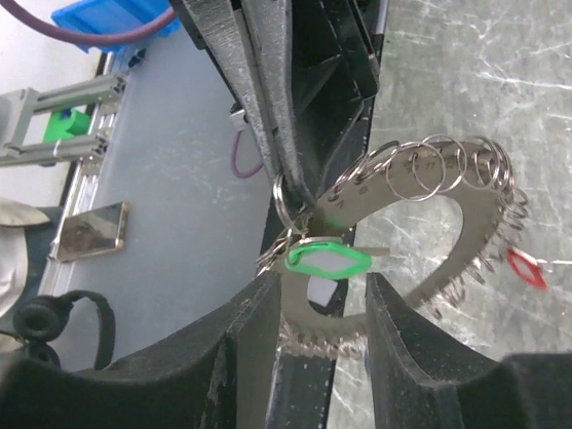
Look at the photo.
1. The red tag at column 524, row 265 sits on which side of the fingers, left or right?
Should be right.
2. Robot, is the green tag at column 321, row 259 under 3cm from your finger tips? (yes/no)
Yes.
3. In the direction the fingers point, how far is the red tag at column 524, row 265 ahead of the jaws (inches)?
Close to 5.7in.
